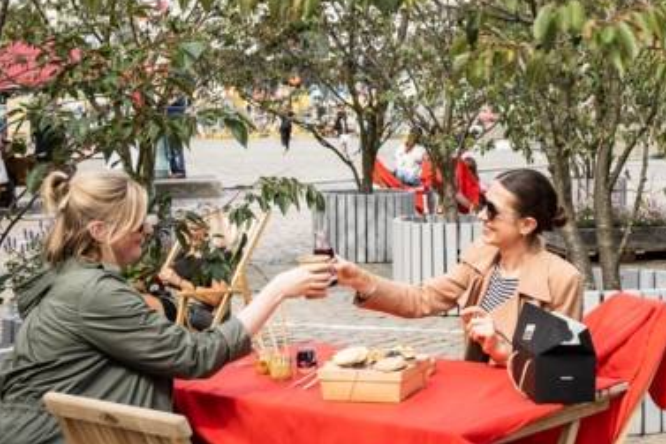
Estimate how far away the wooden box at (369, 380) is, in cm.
444.1
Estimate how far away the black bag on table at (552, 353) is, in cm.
430.5
